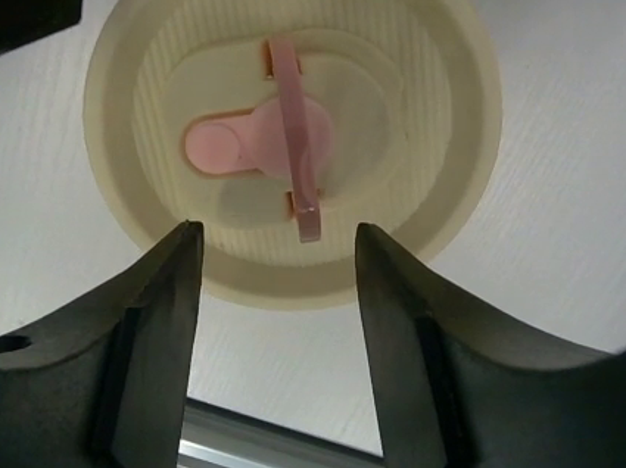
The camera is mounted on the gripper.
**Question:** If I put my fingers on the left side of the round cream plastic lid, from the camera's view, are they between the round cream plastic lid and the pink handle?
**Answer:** Yes.

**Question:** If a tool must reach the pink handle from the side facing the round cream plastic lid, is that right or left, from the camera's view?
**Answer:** Right.

